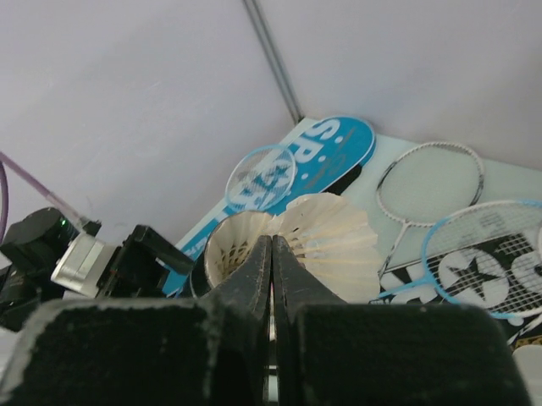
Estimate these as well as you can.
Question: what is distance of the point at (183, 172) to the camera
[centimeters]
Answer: It's roughly 88.6 centimeters from the lens.

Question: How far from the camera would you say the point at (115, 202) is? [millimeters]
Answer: The point at (115, 202) sits about 799 millimeters away.

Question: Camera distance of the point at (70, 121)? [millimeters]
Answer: It's about 681 millimeters away.

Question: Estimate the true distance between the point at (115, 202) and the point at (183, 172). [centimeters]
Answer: Looks like 18.5 centimeters.

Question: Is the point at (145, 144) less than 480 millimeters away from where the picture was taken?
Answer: nope

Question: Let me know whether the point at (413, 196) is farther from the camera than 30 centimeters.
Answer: yep

